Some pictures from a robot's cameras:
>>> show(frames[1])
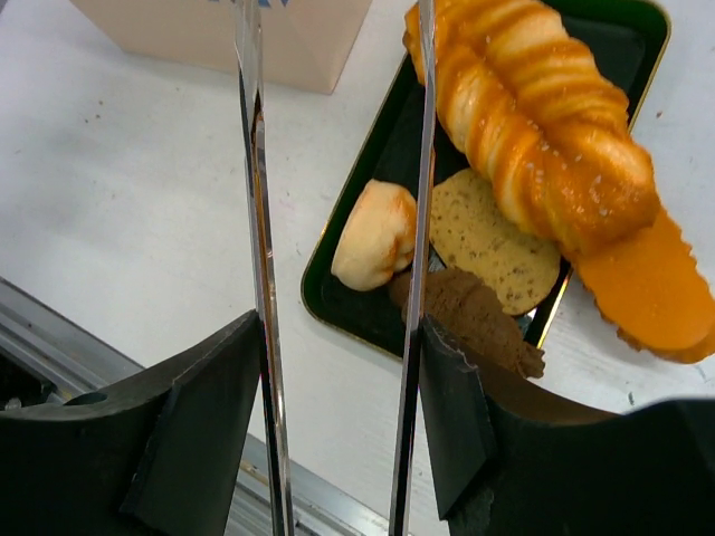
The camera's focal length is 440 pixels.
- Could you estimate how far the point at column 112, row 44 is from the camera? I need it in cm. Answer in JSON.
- {"estimate_cm": 50}
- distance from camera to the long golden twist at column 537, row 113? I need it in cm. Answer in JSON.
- {"estimate_cm": 26}
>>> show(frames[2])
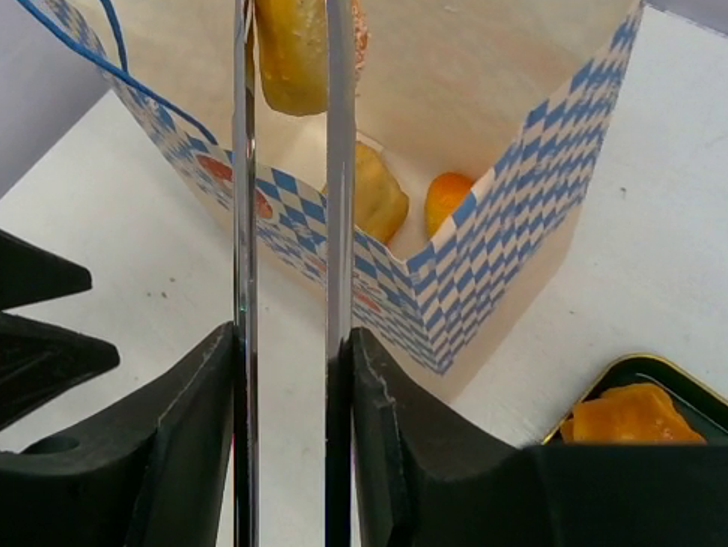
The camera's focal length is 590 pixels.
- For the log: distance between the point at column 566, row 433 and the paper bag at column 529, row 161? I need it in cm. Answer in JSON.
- {"estimate_cm": 21}
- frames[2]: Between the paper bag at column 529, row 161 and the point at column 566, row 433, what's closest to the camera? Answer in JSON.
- {"estimate": "paper bag at column 529, row 161"}
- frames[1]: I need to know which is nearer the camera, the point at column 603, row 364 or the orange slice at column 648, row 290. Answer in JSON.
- {"estimate": "orange slice at column 648, row 290"}
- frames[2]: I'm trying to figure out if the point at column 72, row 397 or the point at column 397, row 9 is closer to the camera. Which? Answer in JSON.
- {"estimate": "point at column 397, row 9"}
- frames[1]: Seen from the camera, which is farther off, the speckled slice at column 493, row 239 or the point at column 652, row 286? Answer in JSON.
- {"estimate": "speckled slice at column 493, row 239"}
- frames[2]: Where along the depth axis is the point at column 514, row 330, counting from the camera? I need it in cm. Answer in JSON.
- {"estimate_cm": 47}
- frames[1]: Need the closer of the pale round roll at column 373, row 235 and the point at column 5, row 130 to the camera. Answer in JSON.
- {"estimate": "pale round roll at column 373, row 235"}
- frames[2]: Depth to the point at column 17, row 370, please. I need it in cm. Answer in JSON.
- {"estimate_cm": 27}
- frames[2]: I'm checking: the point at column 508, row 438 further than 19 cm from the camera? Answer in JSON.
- {"estimate": true}
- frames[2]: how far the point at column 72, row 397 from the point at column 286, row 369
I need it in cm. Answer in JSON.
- {"estimate_cm": 21}
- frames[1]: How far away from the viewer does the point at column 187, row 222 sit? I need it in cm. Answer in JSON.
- {"estimate_cm": 42}
